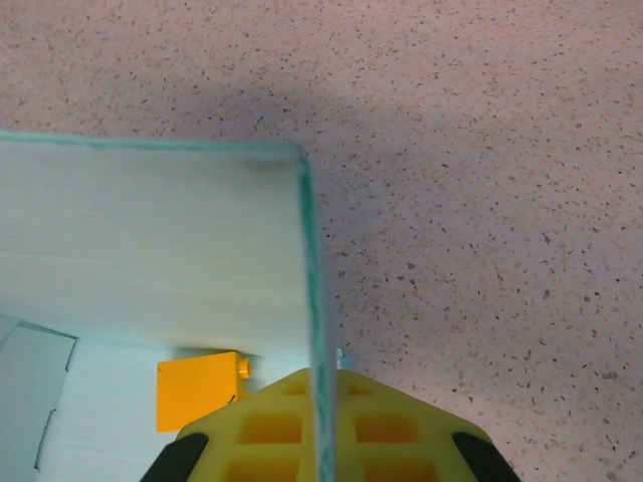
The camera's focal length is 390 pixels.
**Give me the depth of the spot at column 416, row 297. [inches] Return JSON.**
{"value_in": 8.3}

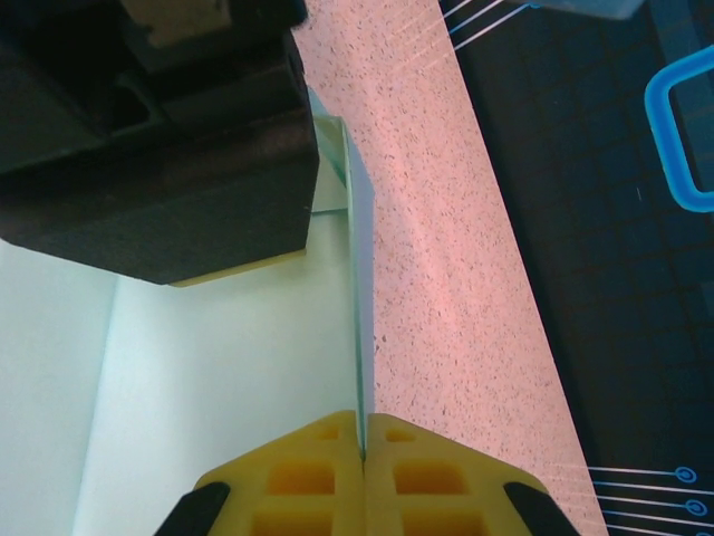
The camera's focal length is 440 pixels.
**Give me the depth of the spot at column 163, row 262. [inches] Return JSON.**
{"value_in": 3.8}

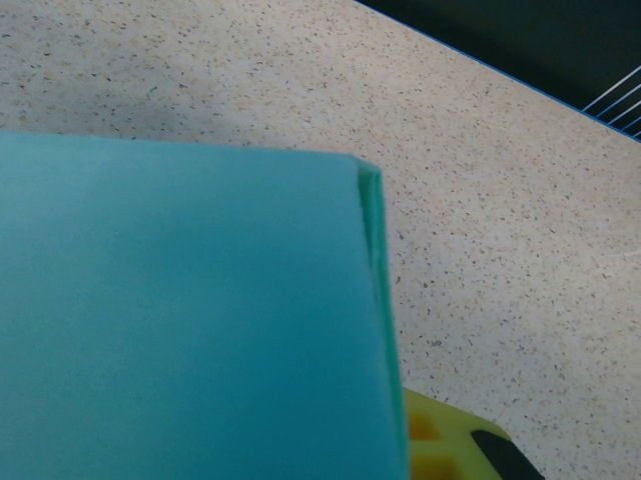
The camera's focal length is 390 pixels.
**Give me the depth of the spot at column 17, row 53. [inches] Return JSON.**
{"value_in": 9.1}

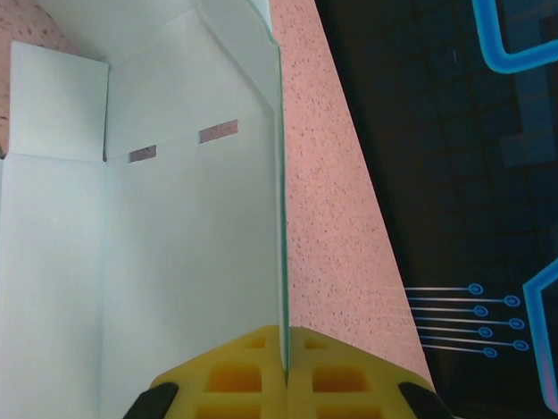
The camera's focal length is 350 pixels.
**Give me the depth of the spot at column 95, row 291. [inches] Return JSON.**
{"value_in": 6.3}

